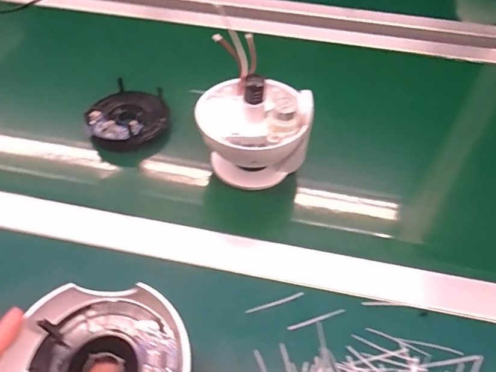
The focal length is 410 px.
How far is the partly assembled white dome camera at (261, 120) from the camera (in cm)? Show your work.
Edge pixels: (251, 34), (251, 190)
Actual size ≈ 17.1 cm
Size in the image = 190 − 34 = 156 px
Depth = focal length × actual size ÷ size in the image = 410 × 17.1 ÷ 156 = 44.9 cm
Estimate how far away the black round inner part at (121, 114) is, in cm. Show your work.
Edge pixels: (84, 114), (169, 114)
Actual size ≈ 10.7 cm
Size in the image = 169 − 84 = 85 px
Depth = focal length × actual size ÷ size in the image = 410 × 10.7 ÷ 85 = 51.6 cm
